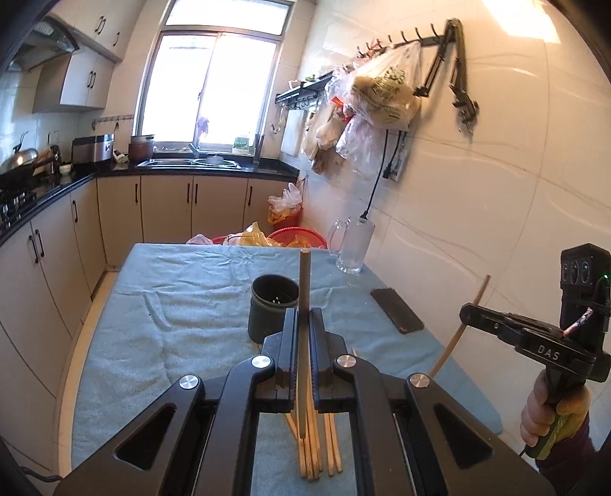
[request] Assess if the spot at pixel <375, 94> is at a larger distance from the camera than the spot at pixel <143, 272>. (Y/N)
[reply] Y
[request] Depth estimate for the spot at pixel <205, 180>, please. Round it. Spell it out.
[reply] One hundred thirty-seven centimetres
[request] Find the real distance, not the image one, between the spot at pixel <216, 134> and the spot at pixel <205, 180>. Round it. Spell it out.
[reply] Seventy-two centimetres
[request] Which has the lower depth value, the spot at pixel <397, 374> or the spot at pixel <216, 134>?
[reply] The spot at pixel <397, 374>
